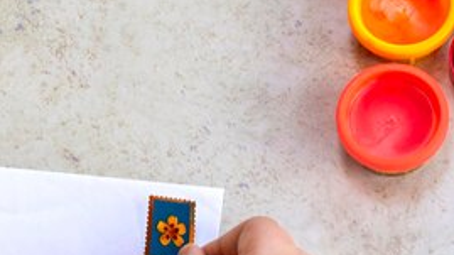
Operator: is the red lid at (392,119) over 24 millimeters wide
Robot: yes
